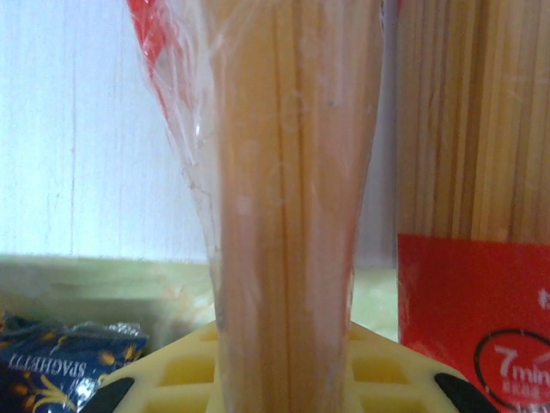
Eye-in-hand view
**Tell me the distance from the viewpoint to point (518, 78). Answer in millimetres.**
93 millimetres.

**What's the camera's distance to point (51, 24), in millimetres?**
125 millimetres.

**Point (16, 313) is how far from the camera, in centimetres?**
19.2 centimetres.

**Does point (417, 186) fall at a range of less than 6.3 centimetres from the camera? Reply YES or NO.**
NO.

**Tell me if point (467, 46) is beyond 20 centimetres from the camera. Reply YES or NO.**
NO.

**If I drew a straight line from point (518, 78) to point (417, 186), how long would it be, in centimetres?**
4.0 centimetres.

